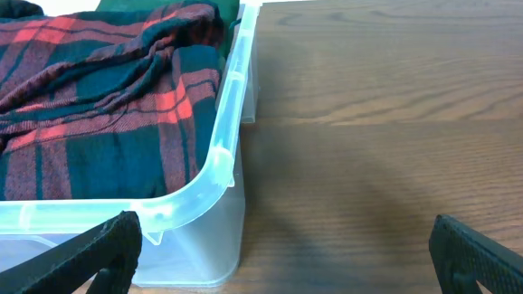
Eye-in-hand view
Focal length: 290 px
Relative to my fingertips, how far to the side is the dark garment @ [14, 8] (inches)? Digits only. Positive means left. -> 10.3
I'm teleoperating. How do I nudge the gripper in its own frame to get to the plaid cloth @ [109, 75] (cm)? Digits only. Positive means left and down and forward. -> 11.4, -2.5, 11.3
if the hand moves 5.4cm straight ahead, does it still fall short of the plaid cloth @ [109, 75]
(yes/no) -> yes
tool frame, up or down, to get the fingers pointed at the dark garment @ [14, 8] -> up
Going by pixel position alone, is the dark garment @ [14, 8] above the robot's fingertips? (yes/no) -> yes
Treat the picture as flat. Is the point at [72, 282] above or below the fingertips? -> below
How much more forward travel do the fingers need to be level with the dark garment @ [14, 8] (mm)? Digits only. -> 229
